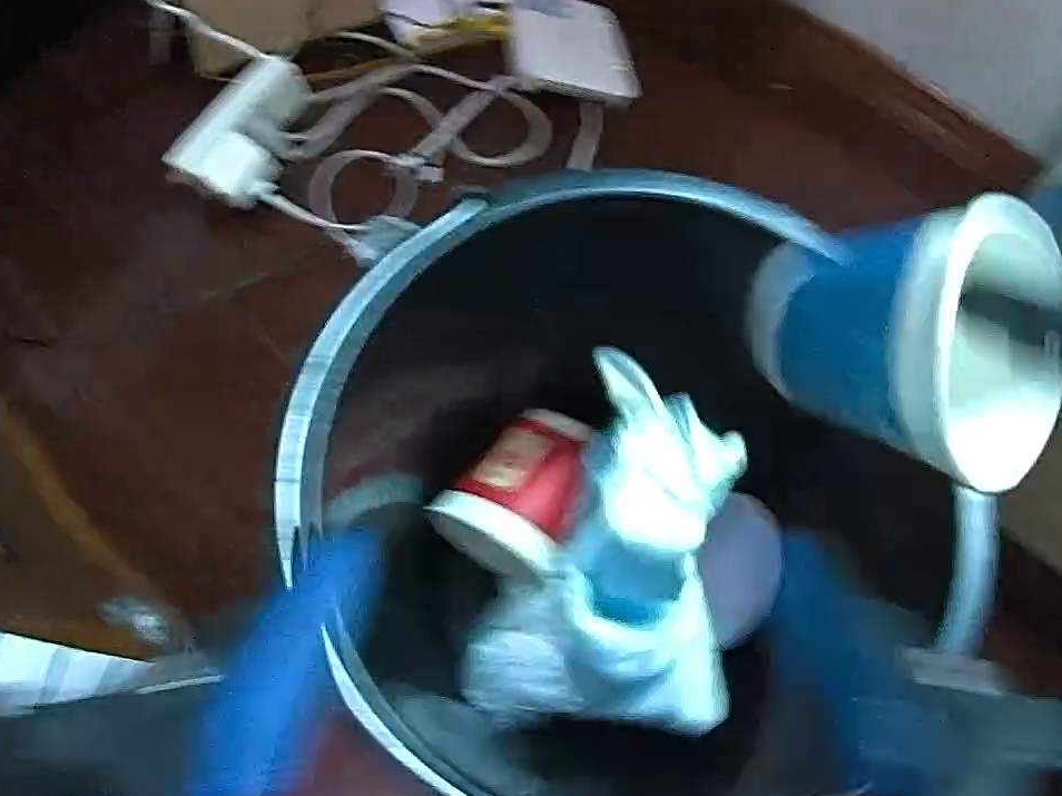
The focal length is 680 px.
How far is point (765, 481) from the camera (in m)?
0.332
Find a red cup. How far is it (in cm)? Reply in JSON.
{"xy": [514, 479], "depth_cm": 34.3}
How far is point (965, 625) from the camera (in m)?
0.183
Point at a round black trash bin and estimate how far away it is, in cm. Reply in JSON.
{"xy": [308, 423], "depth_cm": 19.4}
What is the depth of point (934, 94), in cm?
58.2
